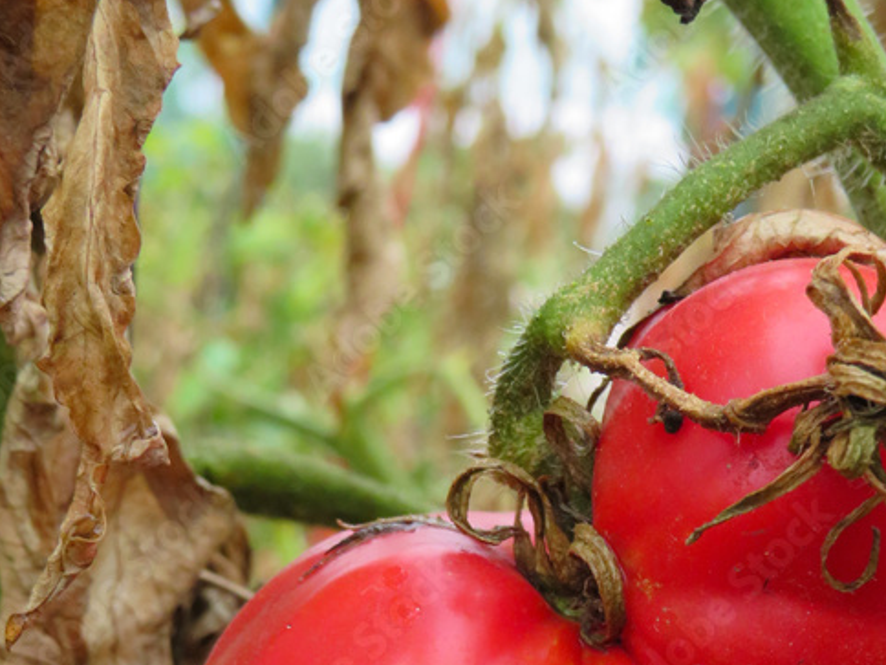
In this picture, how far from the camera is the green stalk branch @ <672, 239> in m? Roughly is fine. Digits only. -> 0.29
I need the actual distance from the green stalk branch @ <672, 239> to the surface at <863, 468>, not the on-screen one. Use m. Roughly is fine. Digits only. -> 0.05
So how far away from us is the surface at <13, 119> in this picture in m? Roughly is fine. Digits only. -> 0.31
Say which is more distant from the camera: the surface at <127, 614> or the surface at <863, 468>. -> surface at <127, 614>
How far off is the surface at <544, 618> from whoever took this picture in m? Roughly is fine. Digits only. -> 0.30
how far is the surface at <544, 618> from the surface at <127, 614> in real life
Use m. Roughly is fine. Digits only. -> 0.08
